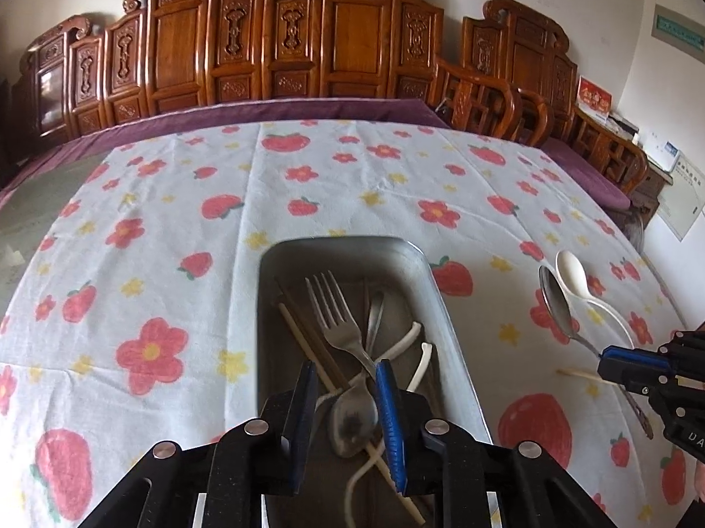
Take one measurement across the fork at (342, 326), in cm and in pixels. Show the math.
Physical span ≈ 2.5 cm
Opposite edges: (324, 336), (355, 321)
Span in the image = √((355 - 324)² + (336 - 321)²) = 34 px
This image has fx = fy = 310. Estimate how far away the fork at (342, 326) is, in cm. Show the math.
Depth = focal length × physical span / span in the image = 310 × 2.5 / 34 = 22.8 cm
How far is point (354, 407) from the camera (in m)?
0.184
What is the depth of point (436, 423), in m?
0.076
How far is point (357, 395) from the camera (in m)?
0.189
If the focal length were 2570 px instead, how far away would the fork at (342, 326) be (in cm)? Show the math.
Depth = focal length × physical span / span in the image = 2570 × 2.5 / 34 = 189.0 cm
